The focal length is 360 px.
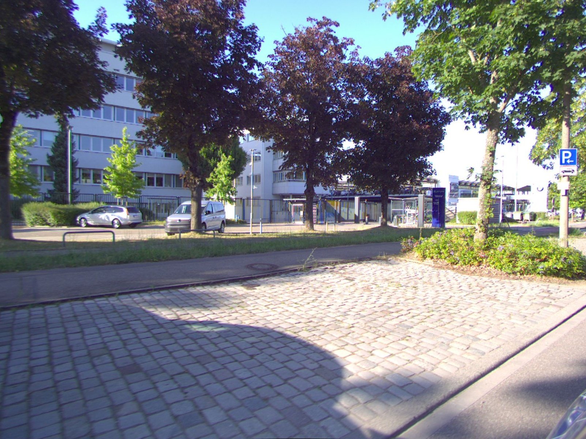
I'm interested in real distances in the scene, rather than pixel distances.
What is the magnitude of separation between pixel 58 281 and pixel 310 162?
50.1 feet

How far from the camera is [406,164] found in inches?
850

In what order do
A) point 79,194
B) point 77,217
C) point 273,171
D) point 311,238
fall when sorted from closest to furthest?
point 311,238 < point 77,217 < point 79,194 < point 273,171

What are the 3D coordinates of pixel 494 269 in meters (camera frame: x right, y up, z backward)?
(4.80, -1.15, -8.57)

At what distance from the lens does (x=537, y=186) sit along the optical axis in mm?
57930

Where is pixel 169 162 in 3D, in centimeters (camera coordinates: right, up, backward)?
(-1568, 702, -4654)

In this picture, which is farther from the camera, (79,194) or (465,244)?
(79,194)

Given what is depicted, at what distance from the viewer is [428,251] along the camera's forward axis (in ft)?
33.2

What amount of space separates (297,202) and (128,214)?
18067 mm

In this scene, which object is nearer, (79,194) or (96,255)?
(96,255)

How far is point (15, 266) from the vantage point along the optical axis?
24.3ft

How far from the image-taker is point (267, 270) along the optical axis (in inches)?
318

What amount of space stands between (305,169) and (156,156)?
3118 cm

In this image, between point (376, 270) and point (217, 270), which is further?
point (376, 270)

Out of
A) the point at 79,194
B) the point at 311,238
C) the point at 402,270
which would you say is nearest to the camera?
the point at 402,270

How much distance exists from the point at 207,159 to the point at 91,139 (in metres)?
13.3

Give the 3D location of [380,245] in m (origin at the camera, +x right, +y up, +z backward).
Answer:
(3.15, -0.90, -13.03)

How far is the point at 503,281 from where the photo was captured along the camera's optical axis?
7565mm

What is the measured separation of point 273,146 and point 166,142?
6730 millimetres

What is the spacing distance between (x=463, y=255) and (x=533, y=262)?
1.57 m

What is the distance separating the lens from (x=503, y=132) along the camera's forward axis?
1138 cm

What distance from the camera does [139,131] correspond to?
56.5 ft

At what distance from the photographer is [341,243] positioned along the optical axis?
1336 cm
